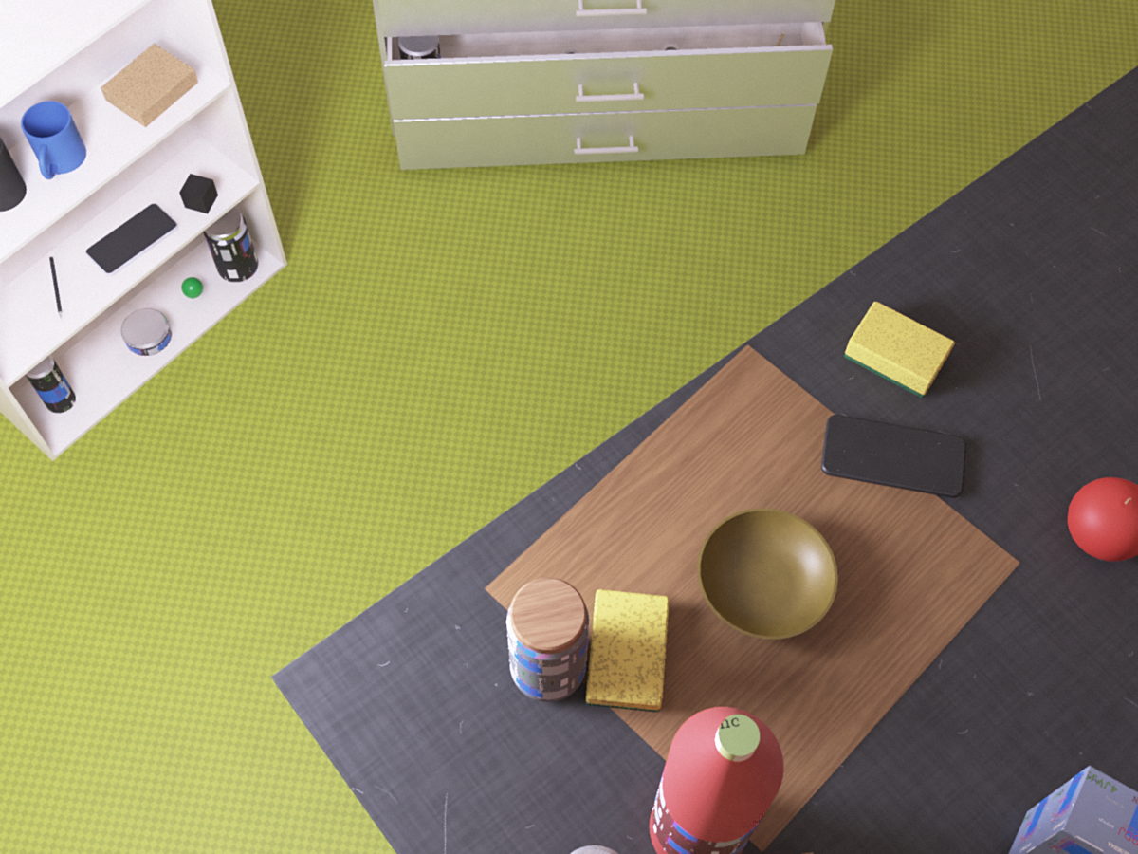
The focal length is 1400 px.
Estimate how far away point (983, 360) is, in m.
1.518
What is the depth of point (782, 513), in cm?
139.4
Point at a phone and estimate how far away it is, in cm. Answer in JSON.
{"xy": [893, 455], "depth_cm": 145.2}
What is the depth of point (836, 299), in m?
1.552
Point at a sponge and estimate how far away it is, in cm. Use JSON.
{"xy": [898, 349], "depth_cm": 148.3}
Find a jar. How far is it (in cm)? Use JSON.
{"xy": [547, 639], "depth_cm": 120.5}
